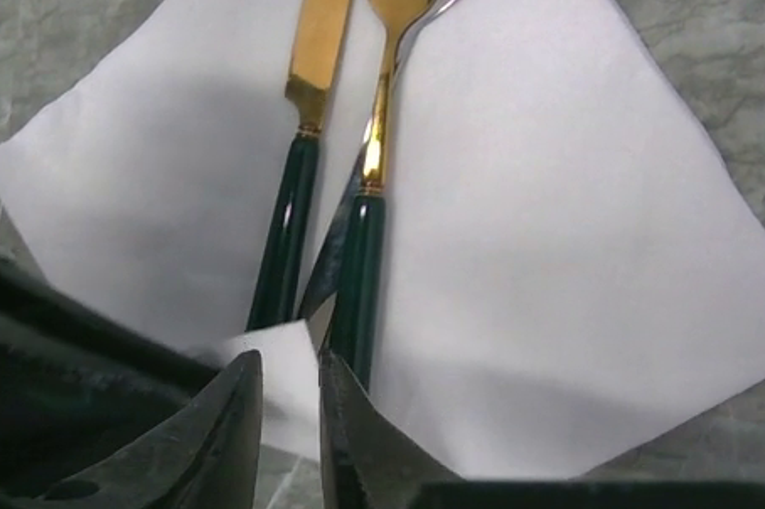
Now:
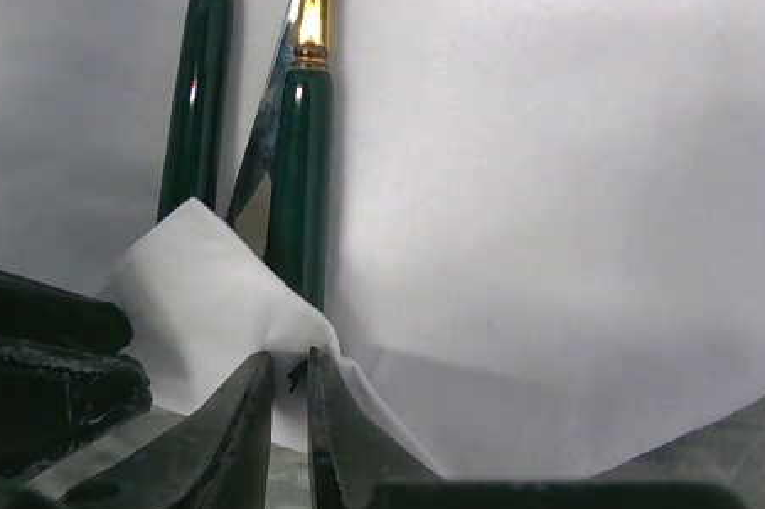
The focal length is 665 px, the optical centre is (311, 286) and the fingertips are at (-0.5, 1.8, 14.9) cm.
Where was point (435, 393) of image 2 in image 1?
[451, 428]
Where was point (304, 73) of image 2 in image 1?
[366, 197]
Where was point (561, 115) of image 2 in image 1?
[542, 234]
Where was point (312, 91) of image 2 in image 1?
[371, 210]
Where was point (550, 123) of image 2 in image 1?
[534, 239]
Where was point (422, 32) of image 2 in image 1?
[448, 174]
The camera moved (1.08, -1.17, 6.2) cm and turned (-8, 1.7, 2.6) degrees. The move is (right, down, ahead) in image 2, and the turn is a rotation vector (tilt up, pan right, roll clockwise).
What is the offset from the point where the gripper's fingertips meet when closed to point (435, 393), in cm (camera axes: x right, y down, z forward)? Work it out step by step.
Match in image 1: (451, 428)
Lens distortion: small
Without the rotation = (451, 428) rotated by (8, -1.7, -2.6) degrees = (432, 327)
Disparity in y = 327 - 393 = -66 px
Pixels from centre = 327 - 286 = 41 px
Depth = (focal length · move down - pixels from centre · move ahead) / disparity = (665 · (-1.17) - 41 · 6.2) / (-66) = (-778.05 - 254.2) / (-66) = -1032.25 / (-66) = 15.6 cm
Right of the camera = (x - centre x) · depth / focal length = (435 - 311) · 15.6 / 665 = 2.9 cm
Down from the camera = (y - centre y) · depth / focal length = (393 - 286) · 15.6 / 665 = 2.5 cm
From the fingertips = (right, down, depth) - fingertips = (2.9, 2.5, 15.6) - (-0.5, 1.8, 14.9) = (3.4, 0.7, 0.7) cm
If I closed now, would that point be between the fingertips? maybe
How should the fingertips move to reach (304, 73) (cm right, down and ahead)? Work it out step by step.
Match in image 1: (366, 197)
Lens distortion: small
Without the rotation = (366, 197) rotated by (8, -1.7, -2.6) degrees = (341, 98)
Disparity in x = 341 - 304 = 37 px
Pixels from centre = 341 - 311 = 30 px
Depth = (focal length · move right - pixels from centre · move ahead) / disparity = (665 · 1.08 - 30 · 6.2) / 37 = (718.2 - 186) / 37 = 532.2 / 37 = 14.4 cm
Right of the camera = (x - centre x) · depth / focal length = (304 - 311) · 14.4 / 665 = -0.2 cm
Down from the camera = (y - centre y) · depth / focal length = (73 - 286) · 14.4 / 665 = -4.6 cm
From the fingertips = (right, down, depth) - fingertips = (-0.2, -4.6, 14.4) - (-0.5, 1.8, 14.9) = (0.3, -6.4, -0.5) cm
If I closed now, would that point be between the fingertips? no
